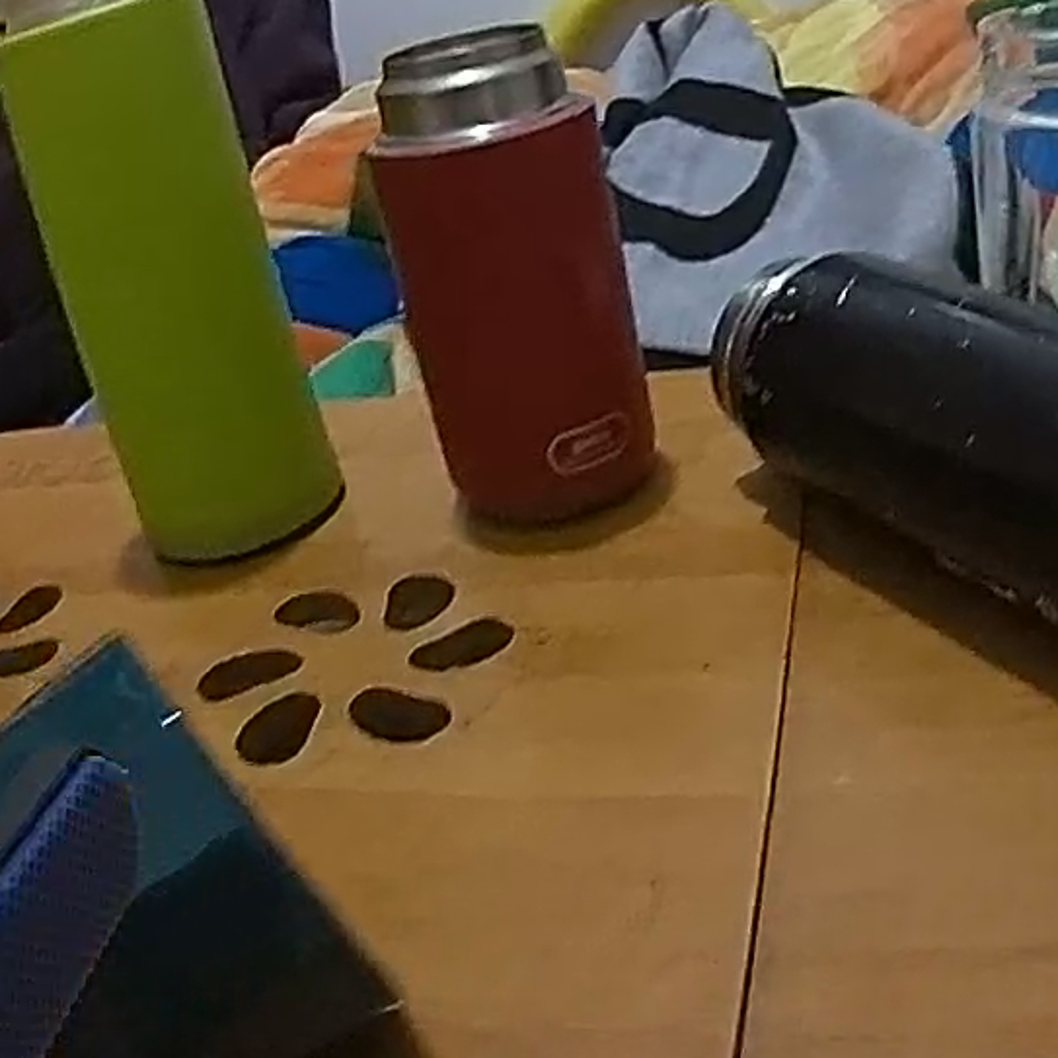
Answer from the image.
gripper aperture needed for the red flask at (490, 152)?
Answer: 57 mm
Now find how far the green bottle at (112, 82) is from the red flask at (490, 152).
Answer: 103 mm
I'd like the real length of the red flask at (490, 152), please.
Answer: 128 mm
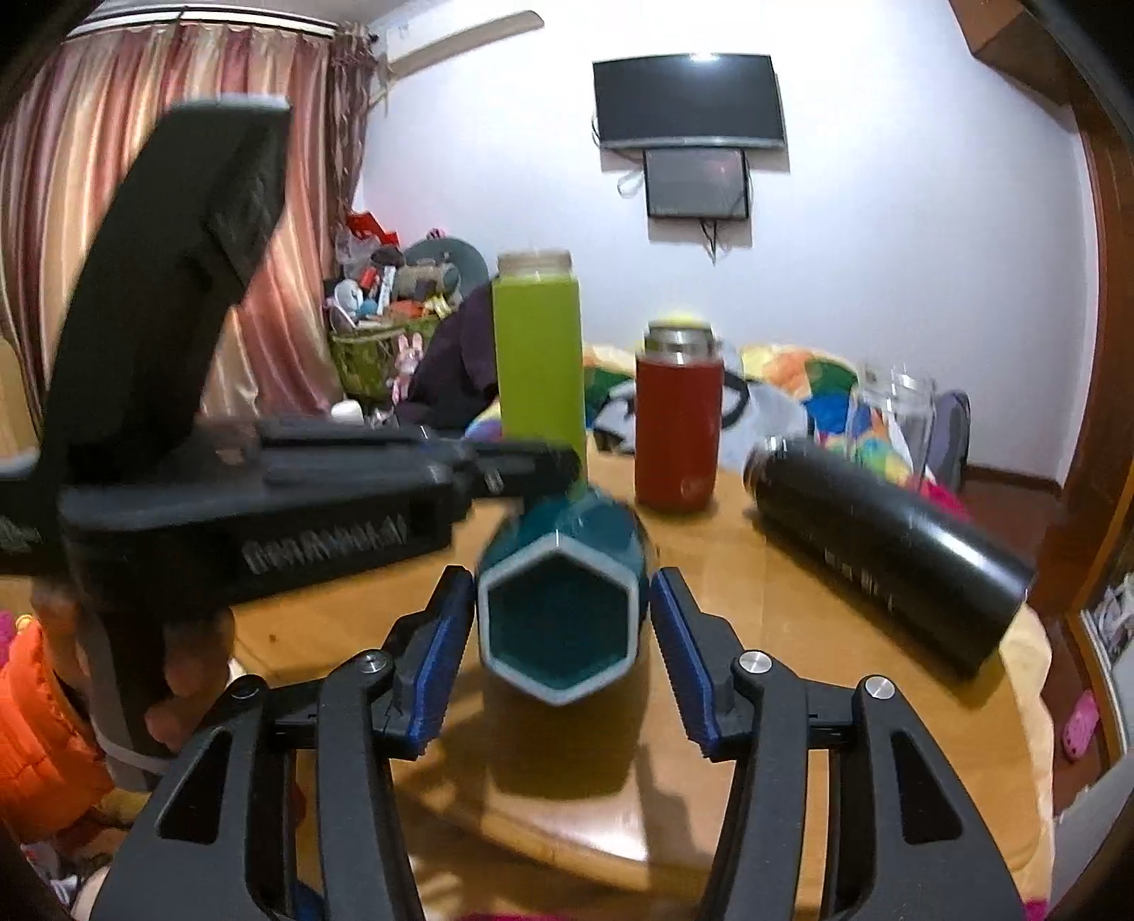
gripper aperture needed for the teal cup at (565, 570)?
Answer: 43 mm
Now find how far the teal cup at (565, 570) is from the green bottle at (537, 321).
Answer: 212 mm
